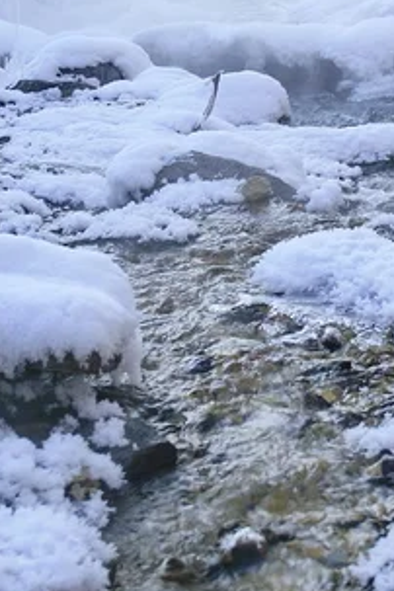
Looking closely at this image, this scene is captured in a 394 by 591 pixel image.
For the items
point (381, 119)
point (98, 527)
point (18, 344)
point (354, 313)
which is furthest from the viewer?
point (381, 119)

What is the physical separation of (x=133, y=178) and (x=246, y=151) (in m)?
0.85

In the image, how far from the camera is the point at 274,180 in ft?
16.4

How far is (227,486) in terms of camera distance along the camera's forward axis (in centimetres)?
226

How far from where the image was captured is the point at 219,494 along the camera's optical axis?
87.7 inches

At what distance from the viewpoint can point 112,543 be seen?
2.05 meters

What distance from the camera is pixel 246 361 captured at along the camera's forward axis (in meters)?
2.93

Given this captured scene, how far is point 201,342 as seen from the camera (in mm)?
3129

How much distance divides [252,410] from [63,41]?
25.7 feet

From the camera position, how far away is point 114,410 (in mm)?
2589

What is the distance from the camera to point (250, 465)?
2.34 m

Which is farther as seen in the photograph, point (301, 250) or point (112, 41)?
point (112, 41)

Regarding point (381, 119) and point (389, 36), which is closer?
point (381, 119)

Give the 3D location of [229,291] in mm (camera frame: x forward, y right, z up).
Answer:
(3599, 147, 21)

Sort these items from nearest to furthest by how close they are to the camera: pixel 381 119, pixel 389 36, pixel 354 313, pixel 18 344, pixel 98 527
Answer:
pixel 98 527, pixel 18 344, pixel 354 313, pixel 381 119, pixel 389 36

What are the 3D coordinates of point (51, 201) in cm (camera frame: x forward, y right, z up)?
(525, -95, 62)

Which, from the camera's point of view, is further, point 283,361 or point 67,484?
point 283,361

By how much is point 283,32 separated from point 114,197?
17.8ft

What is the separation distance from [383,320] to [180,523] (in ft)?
4.43

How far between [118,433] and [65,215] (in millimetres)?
2615

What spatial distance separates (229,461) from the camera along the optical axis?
2.37 meters

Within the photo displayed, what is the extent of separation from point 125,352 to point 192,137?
3.26 meters

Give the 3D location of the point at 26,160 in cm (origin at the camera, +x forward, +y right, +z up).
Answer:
(626, -133, 106)
